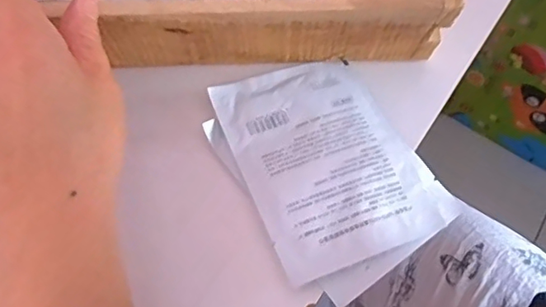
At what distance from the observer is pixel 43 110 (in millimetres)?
212

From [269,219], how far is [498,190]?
1034 millimetres

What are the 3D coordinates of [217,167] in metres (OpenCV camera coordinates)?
(-0.032, 0.008, 0.305)

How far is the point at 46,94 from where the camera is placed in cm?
21.3

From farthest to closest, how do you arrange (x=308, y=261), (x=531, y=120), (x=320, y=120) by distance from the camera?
1. (x=531, y=120)
2. (x=320, y=120)
3. (x=308, y=261)

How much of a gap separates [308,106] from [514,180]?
0.993 metres

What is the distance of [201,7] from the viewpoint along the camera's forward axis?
283 mm

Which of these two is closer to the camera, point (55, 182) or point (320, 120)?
point (55, 182)

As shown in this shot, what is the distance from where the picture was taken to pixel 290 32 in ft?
1.001

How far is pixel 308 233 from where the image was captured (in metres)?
0.284

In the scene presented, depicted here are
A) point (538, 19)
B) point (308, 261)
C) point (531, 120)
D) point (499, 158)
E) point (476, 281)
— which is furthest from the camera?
point (499, 158)

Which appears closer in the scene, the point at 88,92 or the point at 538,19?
the point at 88,92

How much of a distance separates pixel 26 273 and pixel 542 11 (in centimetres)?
89.1

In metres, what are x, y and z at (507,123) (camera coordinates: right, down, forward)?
(0.475, -0.061, 1.086)

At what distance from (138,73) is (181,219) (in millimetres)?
102

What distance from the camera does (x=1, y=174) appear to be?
0.211m

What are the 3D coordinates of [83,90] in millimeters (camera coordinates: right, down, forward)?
(-80, -27, 227)

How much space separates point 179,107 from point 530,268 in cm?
38.6

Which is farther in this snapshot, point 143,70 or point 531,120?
point 531,120

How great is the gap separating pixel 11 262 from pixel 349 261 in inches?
6.30

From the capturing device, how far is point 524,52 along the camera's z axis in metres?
0.931

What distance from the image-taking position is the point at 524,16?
88.4cm

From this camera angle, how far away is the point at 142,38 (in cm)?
30.9
